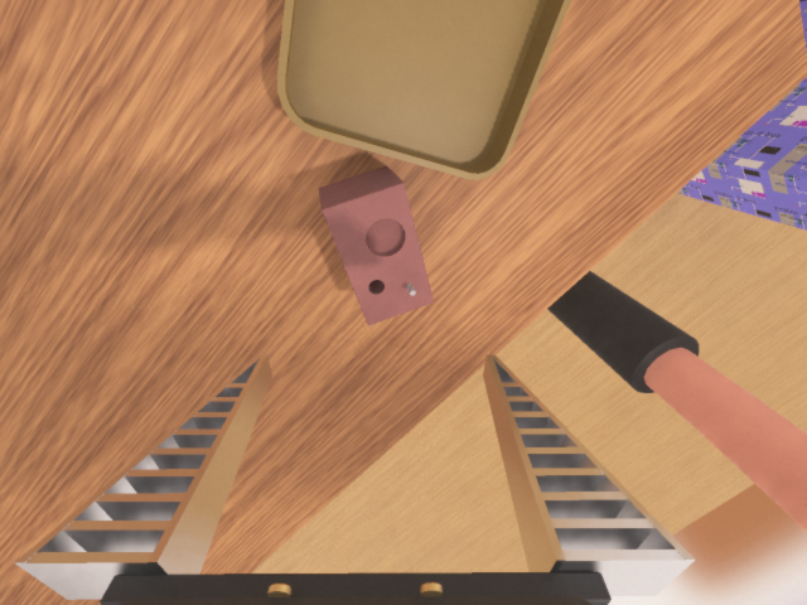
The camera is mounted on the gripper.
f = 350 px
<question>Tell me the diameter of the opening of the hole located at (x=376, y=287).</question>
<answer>11 millimeters</answer>
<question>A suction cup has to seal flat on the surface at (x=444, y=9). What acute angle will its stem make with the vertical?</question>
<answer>0 deg</answer>
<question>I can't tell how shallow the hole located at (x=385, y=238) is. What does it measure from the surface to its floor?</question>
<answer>6 millimeters</answer>
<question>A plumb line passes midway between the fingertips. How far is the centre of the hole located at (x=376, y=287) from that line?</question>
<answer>18 millimeters</answer>
